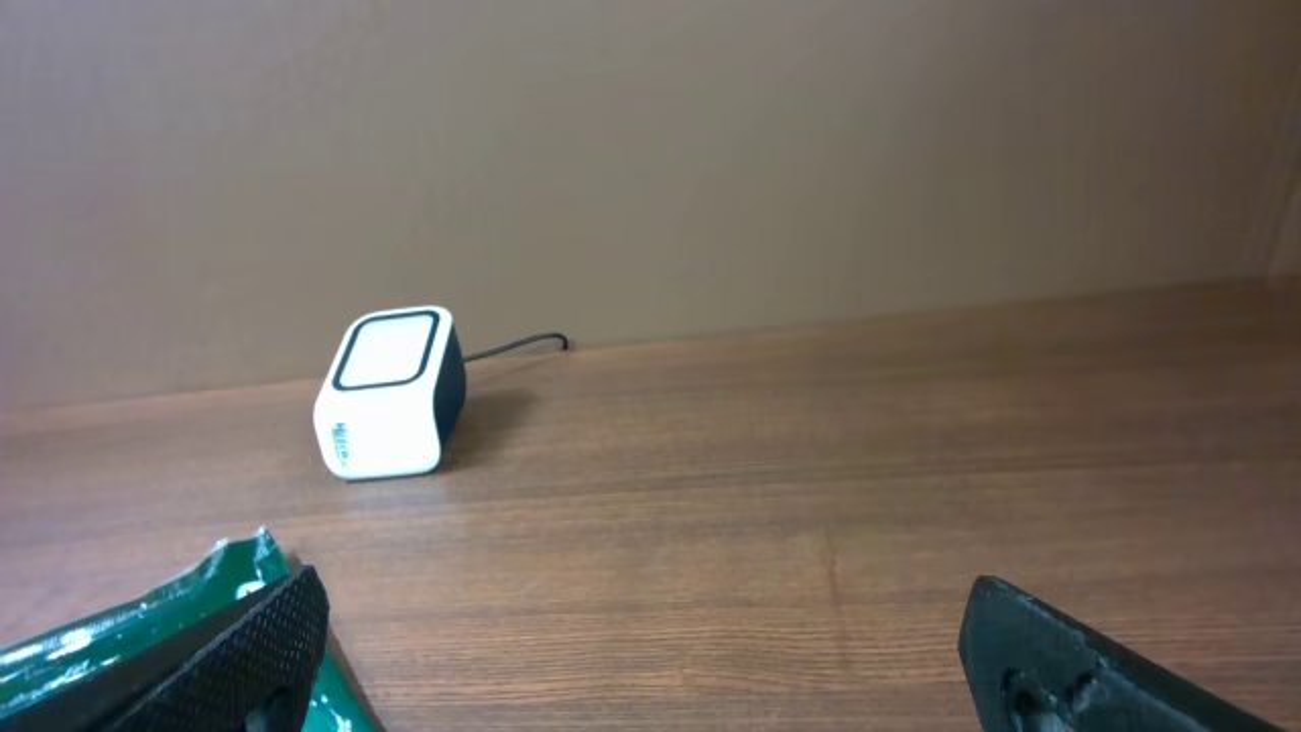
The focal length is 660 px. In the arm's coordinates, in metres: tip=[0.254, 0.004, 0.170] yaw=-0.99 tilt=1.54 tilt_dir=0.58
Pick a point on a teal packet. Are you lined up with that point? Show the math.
Teal packet: at (84, 647)
Where the gripper would land if it went straight down: below the image
Error right in the image ≈ -0.311 m
Error up in the image ≈ 0.167 m
Image right, in the arm's axes = (cos(yaw), sin(yaw)) = (cos(-0.99), sin(-0.99)) = (0.549, -0.836)
Image up, in the arm's axes = (-sin(yaw), cos(yaw)) = (0.836, 0.549)
Move = error right · image right + error up · image up = -0.311 · (0.549, -0.836) + 0.167 · (0.836, 0.549) = (-0.031, 0.352) m
Target = tip + move = (0.254, 0.004) + (-0.031, 0.352) = (0.223, 0.356) m
Distance to move = √((-0.031)² + 0.352²) = 0.353 m
Lined up (within 0.02 m)? 0.353 ≥ 0.02, so no
